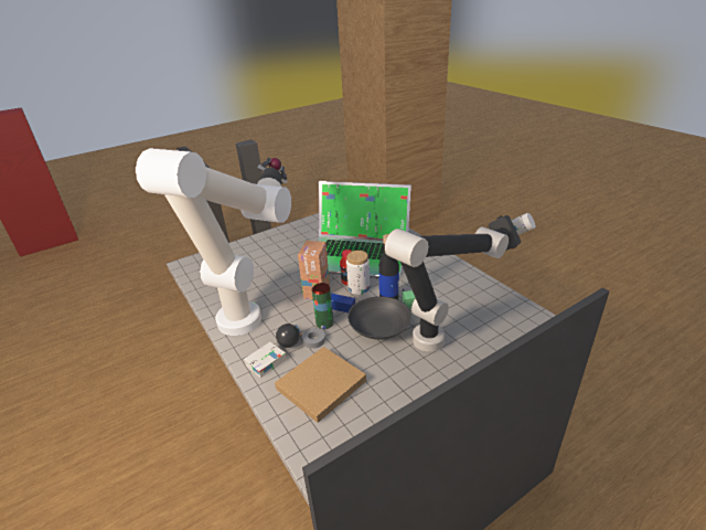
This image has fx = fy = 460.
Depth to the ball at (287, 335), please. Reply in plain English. From the viewpoint of this photo, the ball at (287, 335) is 1.24m away.
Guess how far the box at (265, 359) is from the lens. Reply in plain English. The distance from the camera to the box at (265, 359) is 1.21m.
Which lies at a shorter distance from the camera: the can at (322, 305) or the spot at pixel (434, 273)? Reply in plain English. Depth-wise, of the can at (322, 305) and the spot at pixel (434, 273), the nearer is the can at (322, 305).
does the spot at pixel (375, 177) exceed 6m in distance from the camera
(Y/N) N
